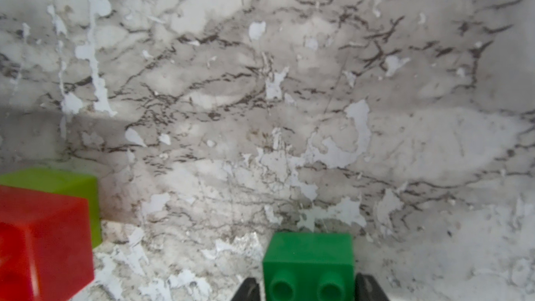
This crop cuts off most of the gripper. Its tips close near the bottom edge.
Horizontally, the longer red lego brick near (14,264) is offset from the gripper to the left.
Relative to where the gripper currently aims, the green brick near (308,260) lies 0.002 meters to the right and 0.019 meters up.
